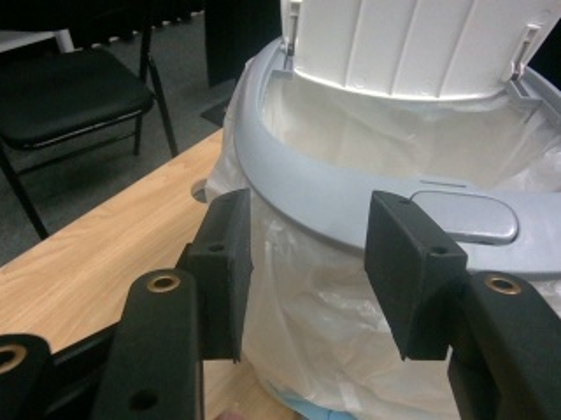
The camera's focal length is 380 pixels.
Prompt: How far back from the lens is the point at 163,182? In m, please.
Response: 0.507 metres.

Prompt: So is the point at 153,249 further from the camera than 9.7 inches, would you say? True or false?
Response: True.

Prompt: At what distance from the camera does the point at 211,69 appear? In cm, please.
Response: 154.6 centimetres.

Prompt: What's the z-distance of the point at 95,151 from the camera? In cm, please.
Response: 146.1 centimetres.

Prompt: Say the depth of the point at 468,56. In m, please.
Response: 0.243 metres.

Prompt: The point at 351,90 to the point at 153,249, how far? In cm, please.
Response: 28.5 centimetres.

